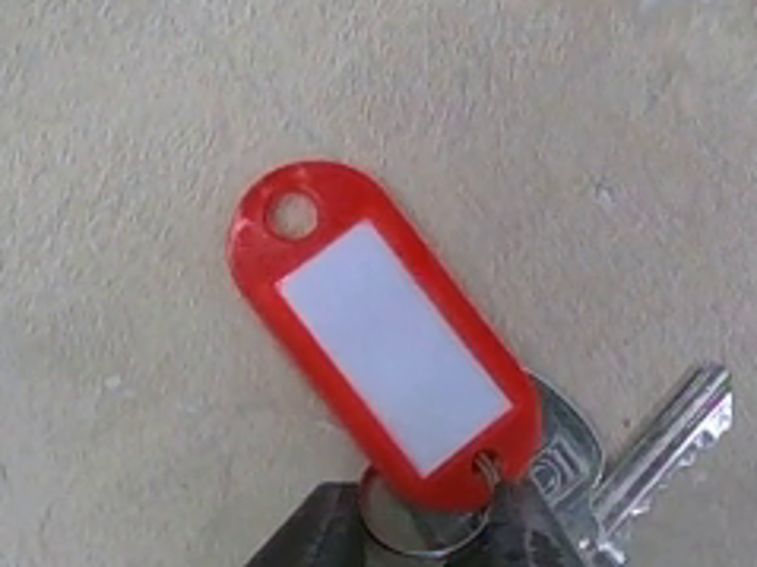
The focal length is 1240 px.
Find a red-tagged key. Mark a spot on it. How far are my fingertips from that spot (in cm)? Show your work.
Where the fingertips would meet: pixel (426, 516), depth ≈ 14.8 cm
Red-tagged key: pixel (432, 394), depth ≈ 15.2 cm
Forward = object depth - fingertip depth = 15.2 - 14.8 = 0.4 cm
Right of the fingertips ≈ 0.1 cm
Down from the fingertips ≈ -1.4 cm
Straight-line distance = √(forward² + right² + down²) = √(0.4² + 0.1² + (-1.4)²) = 1.5 cm
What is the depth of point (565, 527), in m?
0.158
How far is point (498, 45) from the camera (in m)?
0.164
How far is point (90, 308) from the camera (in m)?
0.151
